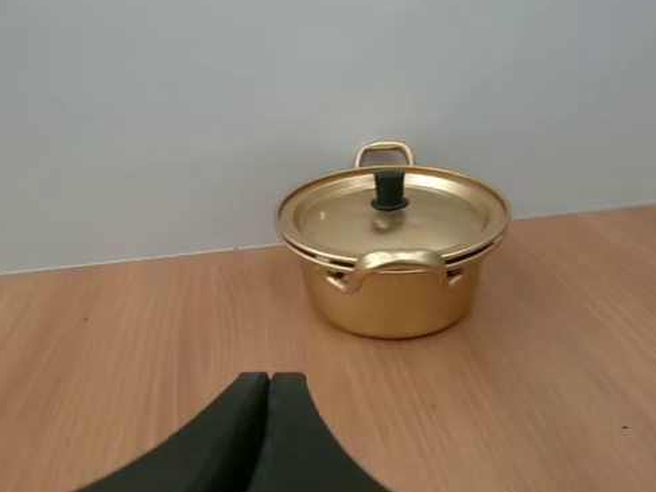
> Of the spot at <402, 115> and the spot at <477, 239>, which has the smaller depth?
The spot at <477, 239>
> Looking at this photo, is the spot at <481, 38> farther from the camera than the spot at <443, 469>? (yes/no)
Yes
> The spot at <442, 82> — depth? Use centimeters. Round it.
Roughly 46 cm
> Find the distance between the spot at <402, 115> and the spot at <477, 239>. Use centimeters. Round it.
Roughly 17 cm
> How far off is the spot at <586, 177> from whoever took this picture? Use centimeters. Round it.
Roughly 52 cm
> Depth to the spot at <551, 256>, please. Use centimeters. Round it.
Roughly 46 cm
